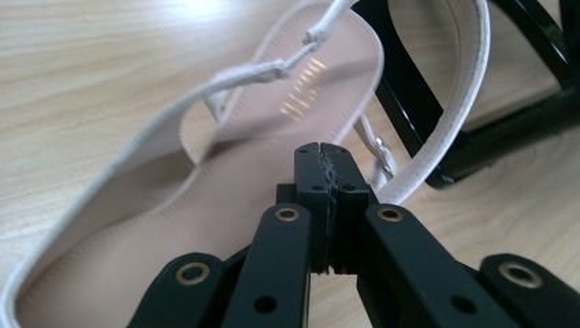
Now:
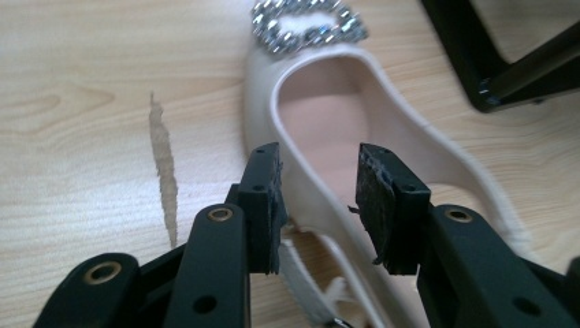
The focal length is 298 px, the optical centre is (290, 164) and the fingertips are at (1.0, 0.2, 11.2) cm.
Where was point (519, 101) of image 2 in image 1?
[473, 170]
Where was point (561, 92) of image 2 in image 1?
[512, 151]
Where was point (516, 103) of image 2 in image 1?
[471, 173]
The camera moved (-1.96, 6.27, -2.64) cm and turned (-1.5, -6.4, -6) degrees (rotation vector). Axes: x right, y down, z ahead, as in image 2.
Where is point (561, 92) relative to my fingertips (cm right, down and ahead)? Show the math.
In image 1: (512, 151)
Lens distortion: small
Without the rotation = (512, 151) rotated by (1.5, 6.4, 6) degrees = (569, 169)
Disparity in y = 169 − 92 = 77 px
Pixels from centre = 169 − 164 = 5 px
Depth = (focal length × move down − pixels from centre × move ahead) ÷ disparity = (298 × 6.27 − 5 × (-2.64)) ÷ 77 = (1868.46 − (-13.2)) ÷ 77 = 1881.66 ÷ 77 = 24.4 cm
Right of the camera ≈ 22.5 cm
Down from the camera ≈ -6.0 cm
Offset = (right, down, depth) − fingertips = (22.5, -6.0, 24.4) − (1.0, 0.2, 11.2) = (21.5, -6.2, 13.2) cm
Between the fingers? no
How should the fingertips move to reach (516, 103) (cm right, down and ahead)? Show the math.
In image 1: (471, 173)
Lens distortion: small
Without the rotation = (471, 173) rotated by (1.5, 6.4, 6) degrees = (518, 188)
Disparity in y = 188 − 103 = 85 px
Pixels from centre = 188 − 164 = 24 px
Depth = (focal length × move down − pixels from centre × move ahead) ÷ disparity = (298 × 6.27 − 24 × (-2.64)) ÷ 85 = (1868.46 − (-63.36)) ÷ 85 = 1931.82 ÷ 85 = 22.7 cm
Right of the camera ≈ 17.4 cm
Down from the camera ≈ -4.7 cm
Offset = (right, down, depth) − fingertips = (17.4, -4.7, 22.7) − (1.0, 0.2, 11.2) = (16.4, -4.9, 11.5) cm
Between the fingers? no
